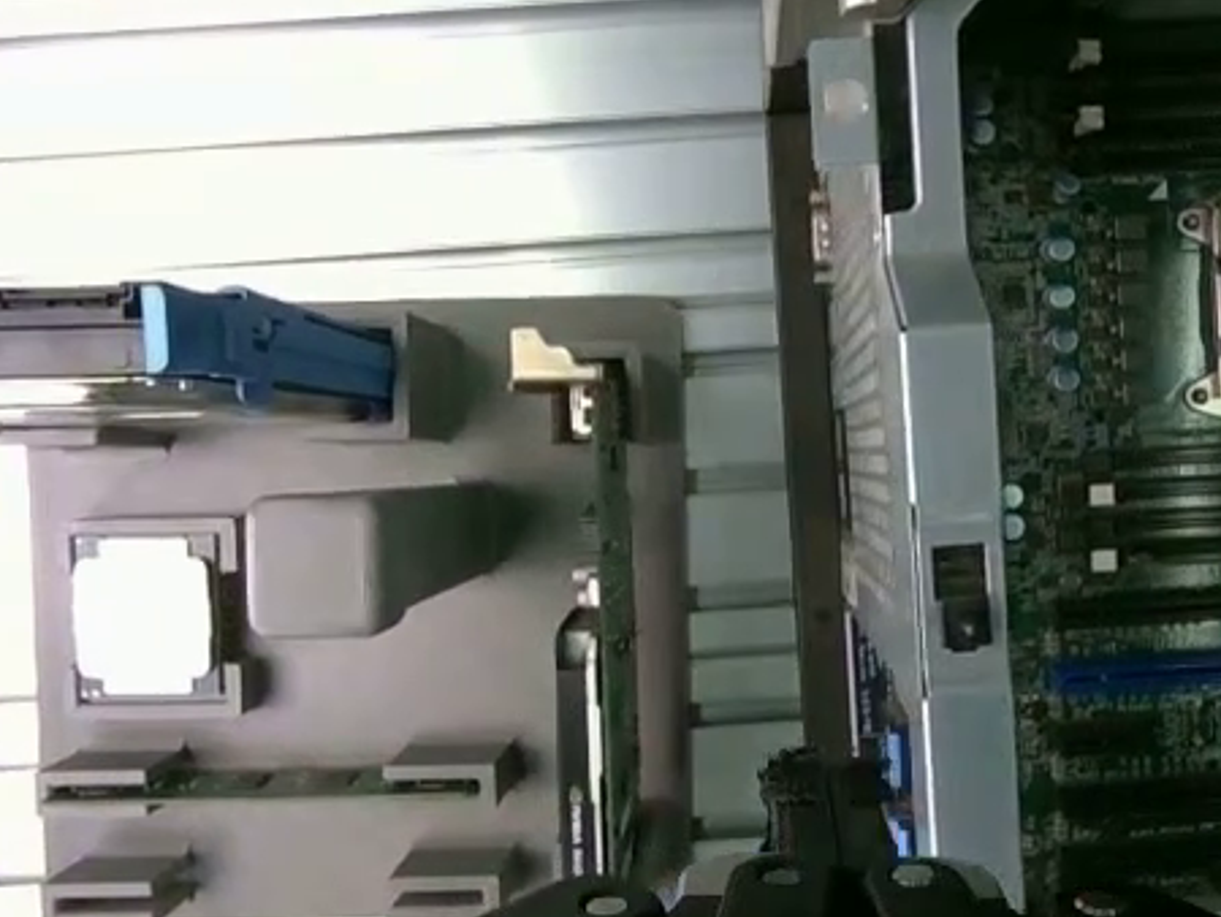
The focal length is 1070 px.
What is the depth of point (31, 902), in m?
0.366
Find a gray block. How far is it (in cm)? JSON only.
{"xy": [343, 562], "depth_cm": 21.7}
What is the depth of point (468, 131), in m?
0.357
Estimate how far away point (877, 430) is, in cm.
24.5
